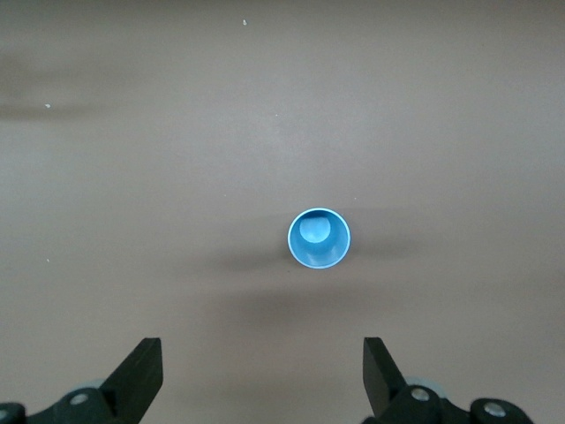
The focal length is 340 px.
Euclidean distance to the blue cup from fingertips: 15 inches
